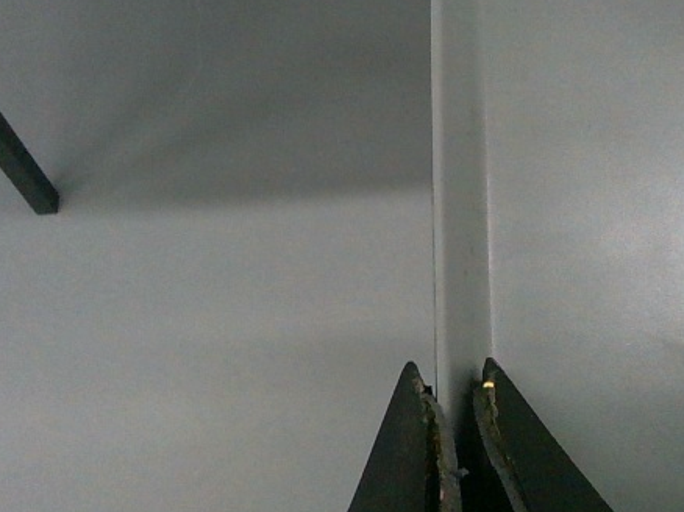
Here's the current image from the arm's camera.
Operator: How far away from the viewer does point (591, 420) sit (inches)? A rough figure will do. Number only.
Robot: 4
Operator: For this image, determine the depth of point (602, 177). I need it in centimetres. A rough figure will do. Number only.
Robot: 11
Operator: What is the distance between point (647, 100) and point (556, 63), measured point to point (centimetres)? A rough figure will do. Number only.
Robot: 2
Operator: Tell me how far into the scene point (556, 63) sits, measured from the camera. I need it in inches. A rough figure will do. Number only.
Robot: 5
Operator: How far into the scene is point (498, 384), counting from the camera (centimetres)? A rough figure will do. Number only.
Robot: 9
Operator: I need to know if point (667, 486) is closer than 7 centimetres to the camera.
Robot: no
